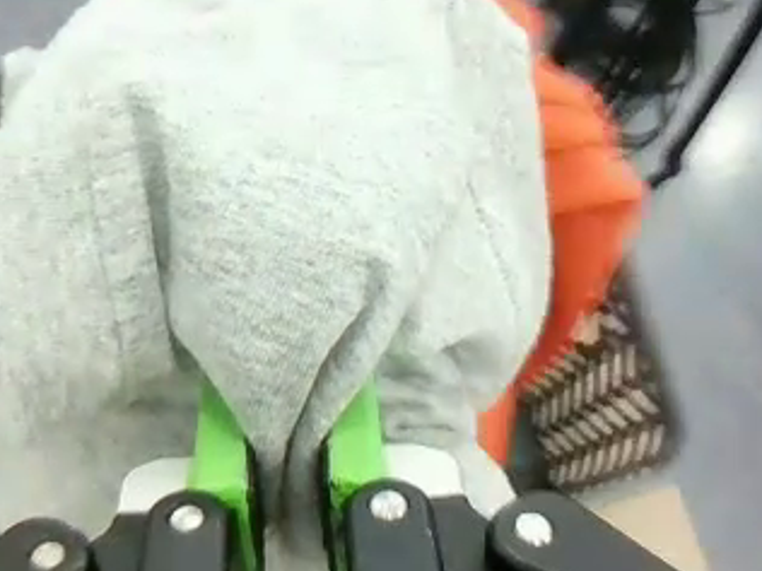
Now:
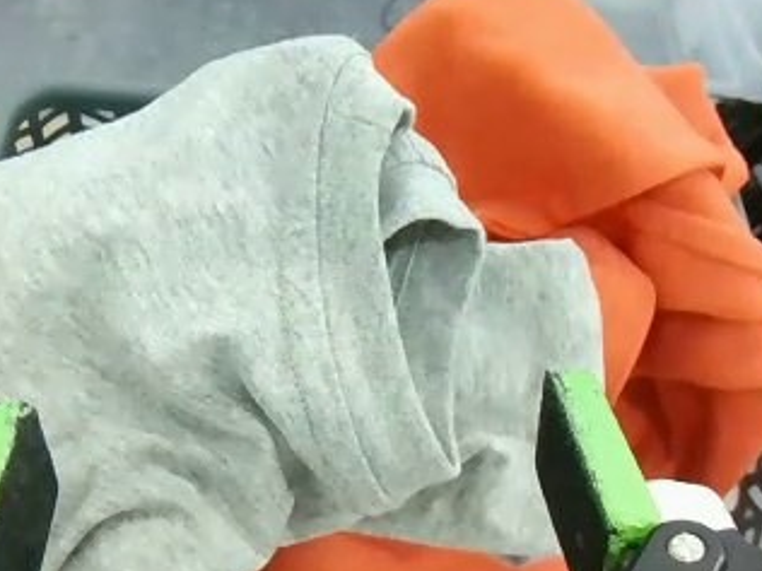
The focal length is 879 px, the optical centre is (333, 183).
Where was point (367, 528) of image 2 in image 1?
hidden
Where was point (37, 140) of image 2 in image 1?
out of view
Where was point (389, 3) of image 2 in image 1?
out of view
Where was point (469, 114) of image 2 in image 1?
hidden
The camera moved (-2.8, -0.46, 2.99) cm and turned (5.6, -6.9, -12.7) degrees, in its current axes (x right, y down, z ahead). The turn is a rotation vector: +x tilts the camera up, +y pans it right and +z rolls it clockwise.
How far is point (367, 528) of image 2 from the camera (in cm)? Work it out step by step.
Same point in image 1: hidden, so can't triangulate
Depth: about 22.8 cm
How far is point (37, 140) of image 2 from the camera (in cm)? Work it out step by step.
Same point in image 1: out of view, so can't triangulate
Depth: about 32.9 cm
